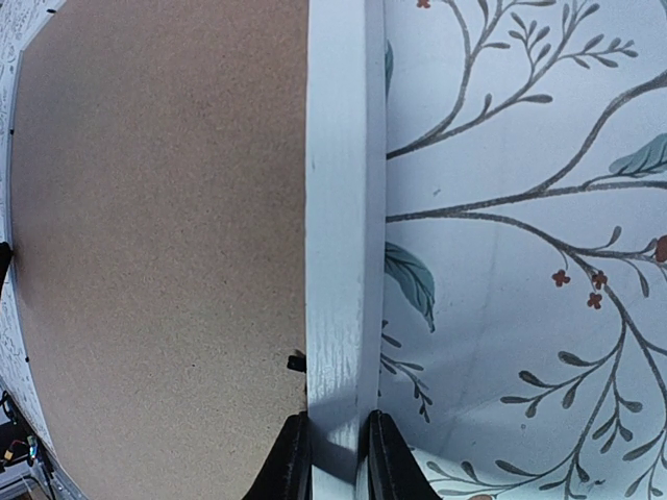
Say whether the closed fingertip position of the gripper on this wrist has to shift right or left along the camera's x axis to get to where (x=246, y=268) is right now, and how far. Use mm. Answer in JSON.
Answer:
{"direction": "left", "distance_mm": 28}

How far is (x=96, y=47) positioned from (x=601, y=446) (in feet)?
0.88

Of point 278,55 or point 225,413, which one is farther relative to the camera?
point 225,413

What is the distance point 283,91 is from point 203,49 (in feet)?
0.14

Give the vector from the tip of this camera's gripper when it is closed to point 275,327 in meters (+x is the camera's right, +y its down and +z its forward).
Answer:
(-0.019, -0.029, 0.009)

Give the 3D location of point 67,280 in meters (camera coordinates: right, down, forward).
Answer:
(-0.154, 0.019, 0.164)

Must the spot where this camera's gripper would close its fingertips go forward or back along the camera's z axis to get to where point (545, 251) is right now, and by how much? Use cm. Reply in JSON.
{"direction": "back", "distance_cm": 2.0}

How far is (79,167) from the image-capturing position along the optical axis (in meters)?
0.15

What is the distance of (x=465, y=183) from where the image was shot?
8.0cm

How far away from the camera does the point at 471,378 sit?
0.275ft

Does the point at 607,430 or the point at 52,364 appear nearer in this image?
the point at 607,430

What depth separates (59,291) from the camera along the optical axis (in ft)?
0.56

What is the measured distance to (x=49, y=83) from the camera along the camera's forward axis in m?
0.17

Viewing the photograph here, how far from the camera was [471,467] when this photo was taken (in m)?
0.09

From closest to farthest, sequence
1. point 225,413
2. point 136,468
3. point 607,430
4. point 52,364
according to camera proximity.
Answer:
point 607,430
point 225,413
point 136,468
point 52,364

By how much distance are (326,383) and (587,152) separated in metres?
0.08

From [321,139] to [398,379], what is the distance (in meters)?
0.07

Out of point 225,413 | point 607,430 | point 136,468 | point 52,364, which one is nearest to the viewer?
point 607,430

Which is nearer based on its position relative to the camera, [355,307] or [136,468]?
[355,307]

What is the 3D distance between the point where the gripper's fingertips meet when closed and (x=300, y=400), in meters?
0.01

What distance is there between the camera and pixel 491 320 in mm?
80

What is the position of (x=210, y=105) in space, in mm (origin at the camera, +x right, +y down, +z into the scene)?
(-41, -46, 105)

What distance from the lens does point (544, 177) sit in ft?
0.23

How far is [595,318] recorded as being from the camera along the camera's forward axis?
6.8 centimetres

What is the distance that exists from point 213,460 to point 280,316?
0.271ft

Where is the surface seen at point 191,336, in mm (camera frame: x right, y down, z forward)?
(-52, 32, 119)

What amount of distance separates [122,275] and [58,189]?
0.282 feet
